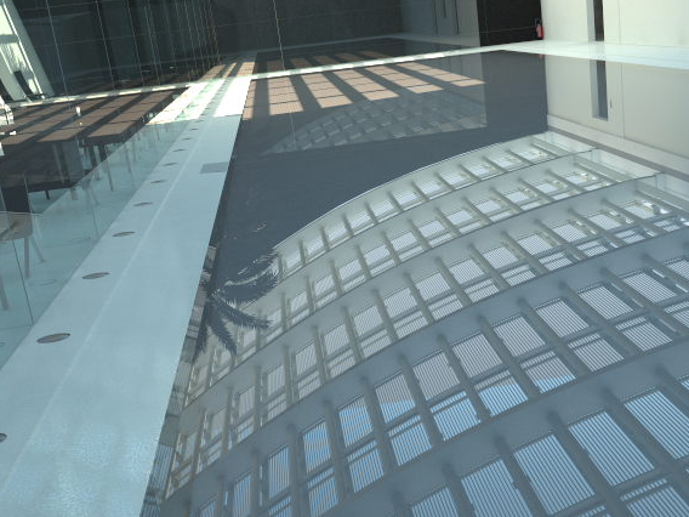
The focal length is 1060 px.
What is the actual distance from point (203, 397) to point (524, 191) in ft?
17.3

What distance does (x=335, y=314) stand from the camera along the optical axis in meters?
6.42

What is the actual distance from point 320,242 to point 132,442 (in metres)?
4.08

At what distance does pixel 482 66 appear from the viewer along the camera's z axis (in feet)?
96.3

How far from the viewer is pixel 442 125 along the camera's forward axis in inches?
631

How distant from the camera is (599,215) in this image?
829cm

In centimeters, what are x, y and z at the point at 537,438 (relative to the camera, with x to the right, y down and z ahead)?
(78, 72, 417)

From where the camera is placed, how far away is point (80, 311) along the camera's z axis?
715 cm

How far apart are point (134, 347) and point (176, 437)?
5.20 feet

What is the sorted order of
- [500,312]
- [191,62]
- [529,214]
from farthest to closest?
[191,62]
[529,214]
[500,312]

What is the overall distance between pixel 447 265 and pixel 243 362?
2085 millimetres

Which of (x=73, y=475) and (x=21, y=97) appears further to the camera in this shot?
(x=21, y=97)

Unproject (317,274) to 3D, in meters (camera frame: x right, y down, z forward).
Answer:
(-0.19, 0.12, 7.52)

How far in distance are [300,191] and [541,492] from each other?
796cm

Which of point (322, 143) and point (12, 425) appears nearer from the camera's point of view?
point (12, 425)

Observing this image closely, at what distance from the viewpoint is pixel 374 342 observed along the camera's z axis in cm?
575

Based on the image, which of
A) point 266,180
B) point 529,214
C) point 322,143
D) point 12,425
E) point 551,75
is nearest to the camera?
point 12,425

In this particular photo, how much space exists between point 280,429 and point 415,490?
986mm

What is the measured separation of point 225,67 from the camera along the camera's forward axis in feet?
126

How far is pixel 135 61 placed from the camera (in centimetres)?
1454

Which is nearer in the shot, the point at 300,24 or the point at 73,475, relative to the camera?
the point at 73,475

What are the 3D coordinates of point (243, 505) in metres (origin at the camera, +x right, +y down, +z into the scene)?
(-0.38, 0.93, 3.94)

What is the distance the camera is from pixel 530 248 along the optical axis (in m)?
7.49
